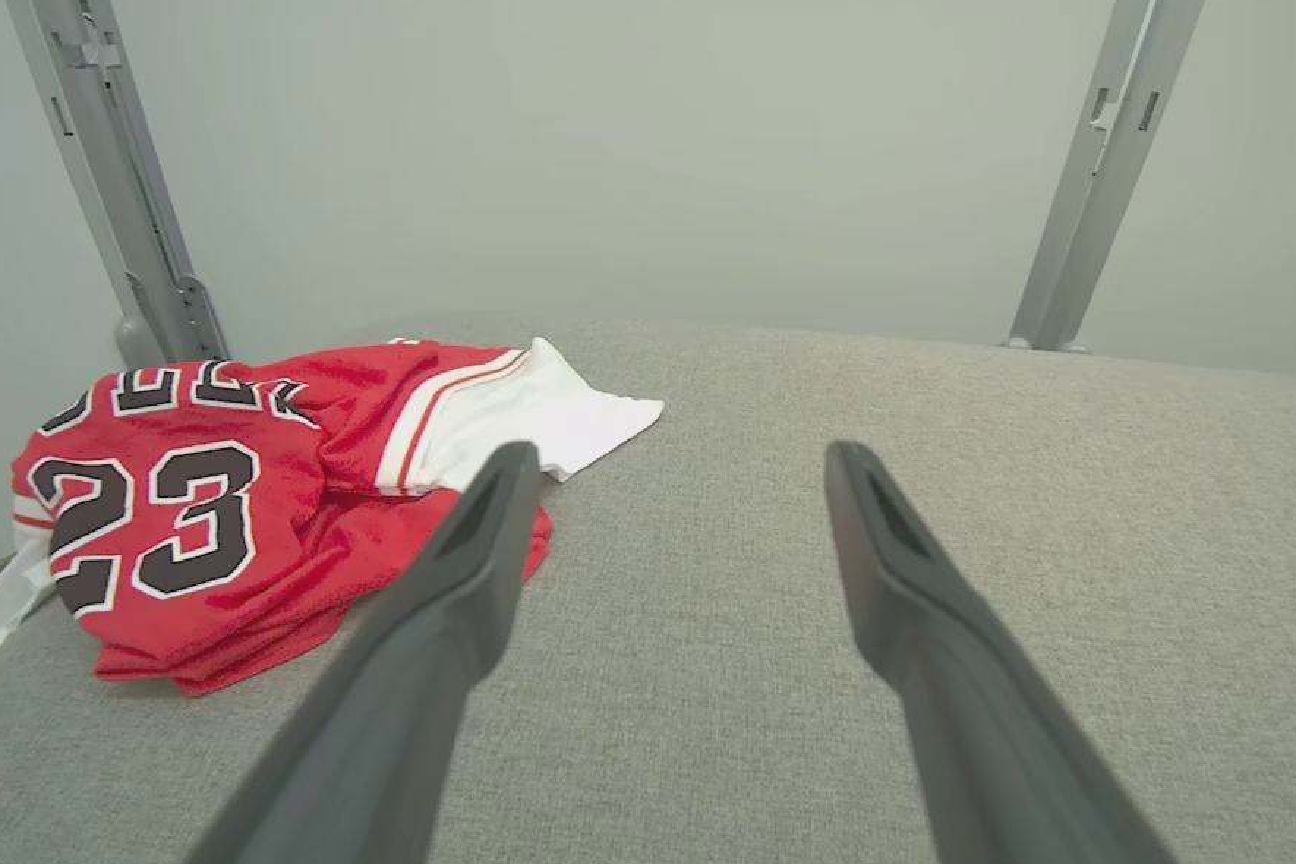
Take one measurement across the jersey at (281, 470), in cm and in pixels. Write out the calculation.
Actual size ~ 22.9 cm
Edges: (60, 596), (498, 348)
Size in pixels = sqrt((498 - 60)**2 + (596 - 348)**2) = 503 px
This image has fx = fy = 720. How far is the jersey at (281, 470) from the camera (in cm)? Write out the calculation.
Distance = focal length * actual size / size in pixels = 720 * 22.9 / 503 = 32.8 cm
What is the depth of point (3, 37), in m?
0.57
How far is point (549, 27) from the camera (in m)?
0.68
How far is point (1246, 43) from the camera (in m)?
0.62
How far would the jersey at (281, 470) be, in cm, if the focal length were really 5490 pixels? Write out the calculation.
Distance = focal length * actual size / size in pixels = 5490 * 22.9 / 503 = 249.9 cm
